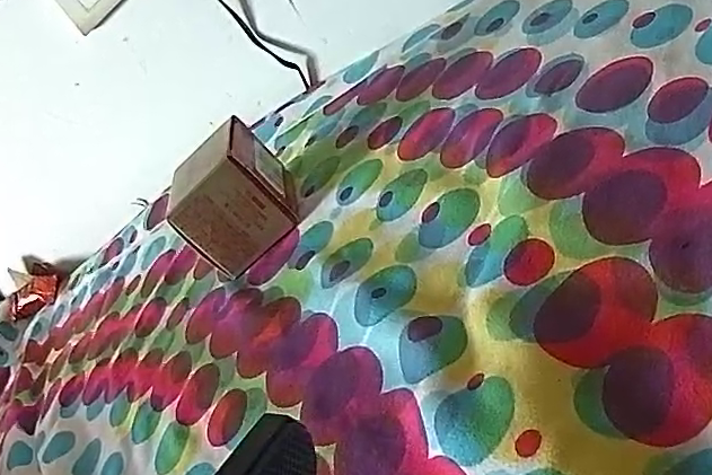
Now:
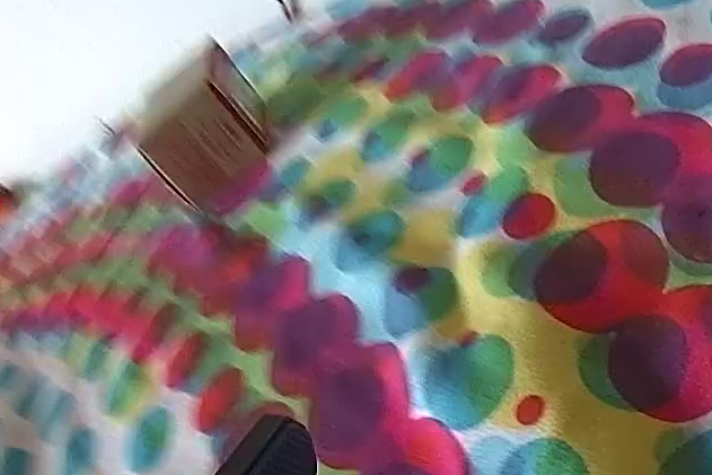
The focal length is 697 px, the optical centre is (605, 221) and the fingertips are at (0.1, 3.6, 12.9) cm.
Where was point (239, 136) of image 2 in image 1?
[263, 205]
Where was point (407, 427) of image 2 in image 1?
[424, 466]
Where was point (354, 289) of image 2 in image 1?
[374, 341]
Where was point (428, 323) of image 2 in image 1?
[439, 369]
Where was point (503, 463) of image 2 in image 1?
out of view
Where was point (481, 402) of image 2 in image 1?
[485, 439]
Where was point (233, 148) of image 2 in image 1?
[258, 216]
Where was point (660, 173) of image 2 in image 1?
[649, 209]
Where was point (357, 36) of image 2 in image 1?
[371, 100]
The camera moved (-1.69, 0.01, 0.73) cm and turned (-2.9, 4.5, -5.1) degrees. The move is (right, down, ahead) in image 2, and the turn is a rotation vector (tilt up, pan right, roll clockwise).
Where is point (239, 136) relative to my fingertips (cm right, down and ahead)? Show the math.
Same point in image 1: (263, 205)
Lens distortion: too large to triangulate
Depth by eye ~ 24.8 cm
Right of the camera ~ -14.6 cm
Down from the camera ~ -3.4 cm
From the fingertips = (right, down, depth) - fingertips = (-14.6, -3.4, 24.8) - (0.1, 3.6, 12.9) = (-14.7, -7.0, 11.9) cm
Between the fingers? no
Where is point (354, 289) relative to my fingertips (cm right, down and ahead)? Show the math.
Same point in image 1: (374, 341)
Lens distortion: small
With the camera's turn undone = (374, 341) rotated by (2.9, -4.5, 5.1) degrees = (305, 284)
Shift in x = 305 - 354 = -49 px
Pixels from centre = 305 - 605 = -300 px
Depth = (focal length * move right - pixels from centre * move ahead) / shift = (697 * (-1.69) - (-300) * 0.73) / (-49) = (-1177.93 - (-219)) / (-49) = -958.93 / (-49) = 19.6 cm
Right of the camera ~ -7.4 cm
Down from the camera ~ 2.0 cm
From the fingertips = (right, down, depth) - fingertips = (-7.4, 2.0, 19.6) - (0.1, 3.6, 12.9) = (-7.5, -1.6, 6.7) cm
Between the fingers? no
